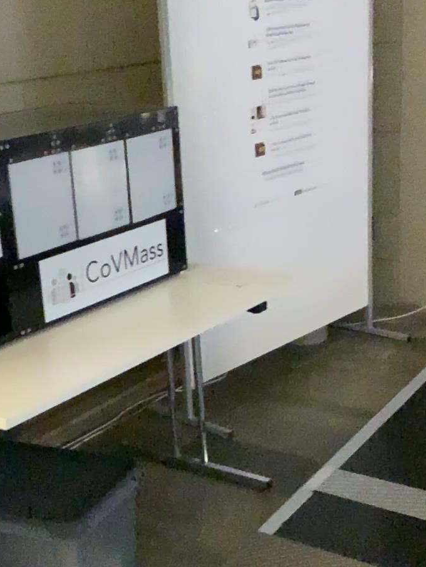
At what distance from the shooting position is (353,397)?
3.88 m

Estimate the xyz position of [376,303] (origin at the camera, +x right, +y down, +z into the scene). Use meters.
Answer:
(0.77, 0.10, 4.74)

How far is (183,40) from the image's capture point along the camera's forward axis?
136 inches

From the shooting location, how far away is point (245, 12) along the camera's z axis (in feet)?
11.9

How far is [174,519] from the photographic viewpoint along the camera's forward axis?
10.0ft

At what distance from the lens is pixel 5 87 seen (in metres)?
3.59

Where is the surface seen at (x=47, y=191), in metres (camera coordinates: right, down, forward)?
(-0.43, -0.24, 2.62)

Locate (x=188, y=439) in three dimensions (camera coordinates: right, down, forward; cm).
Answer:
(-9, 55, 353)

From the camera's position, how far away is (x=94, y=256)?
278cm

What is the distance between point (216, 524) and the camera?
301cm

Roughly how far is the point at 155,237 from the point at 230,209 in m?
0.80

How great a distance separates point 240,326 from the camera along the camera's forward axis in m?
3.90

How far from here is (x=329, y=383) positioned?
13.3 ft

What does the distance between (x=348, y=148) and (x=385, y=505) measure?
5.73 ft
